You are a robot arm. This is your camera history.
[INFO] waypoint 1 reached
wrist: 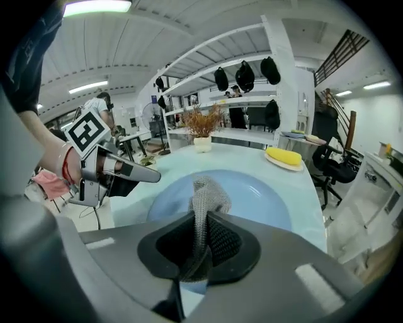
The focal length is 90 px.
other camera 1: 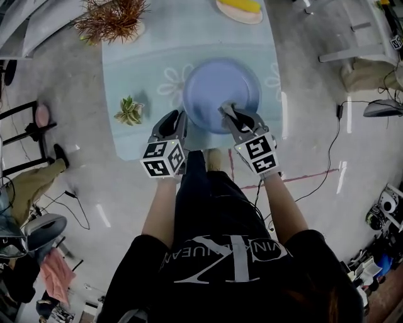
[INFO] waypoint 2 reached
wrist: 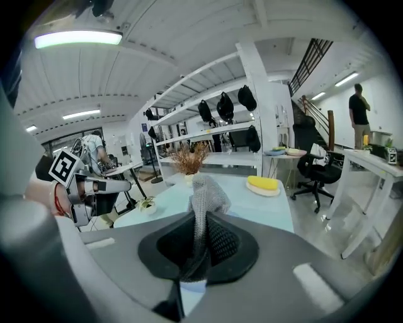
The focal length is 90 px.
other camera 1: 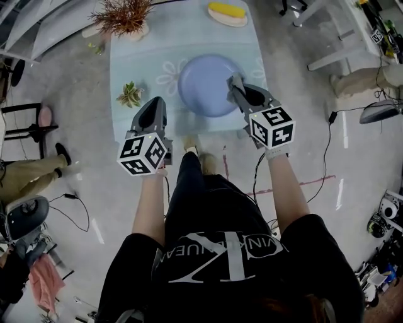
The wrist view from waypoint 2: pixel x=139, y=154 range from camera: 4.057 meters
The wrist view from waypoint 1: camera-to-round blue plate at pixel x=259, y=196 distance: 0.187 meters
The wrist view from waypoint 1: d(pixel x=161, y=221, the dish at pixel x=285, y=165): 0.415 meters
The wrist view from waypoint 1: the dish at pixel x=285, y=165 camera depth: 0.288 meters
